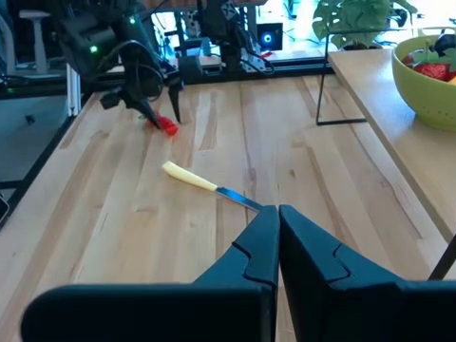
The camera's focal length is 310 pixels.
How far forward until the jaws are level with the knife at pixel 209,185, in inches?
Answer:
14.0 inches.
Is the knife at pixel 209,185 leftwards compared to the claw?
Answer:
Yes.
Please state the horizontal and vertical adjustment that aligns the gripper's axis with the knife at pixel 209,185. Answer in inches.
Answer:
3.2 inches to the left; 5.5 inches down.
